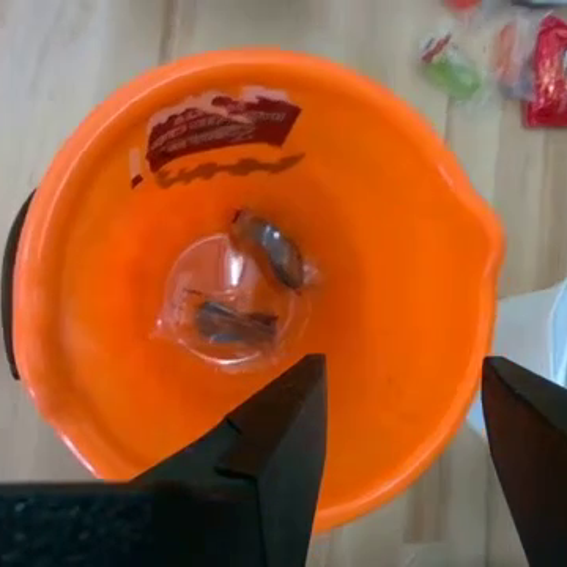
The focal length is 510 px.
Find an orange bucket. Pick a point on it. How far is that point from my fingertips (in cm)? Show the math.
Where the fingertips would meet: pixel (407, 377), depth: about 11.0 cm
Orange bucket: pixel (388, 237), depth: about 25.0 cm
Forward = object depth - fingertip depth = 25.0 - 11.0 = 14.0 cm
Right of the fingertips: about 0.3 cm
Down from the fingertips: about -4.4 cm
Distance = sqrt(forward^2 + right^2 + down^2) = sqrt(14.0^2 + 0.3^2 + (-4.4)^2) = 14.7 cm
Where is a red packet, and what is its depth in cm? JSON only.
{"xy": [563, 76], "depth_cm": 38.7}
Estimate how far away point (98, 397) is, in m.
0.160
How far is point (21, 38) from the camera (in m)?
0.258
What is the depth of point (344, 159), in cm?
22.6
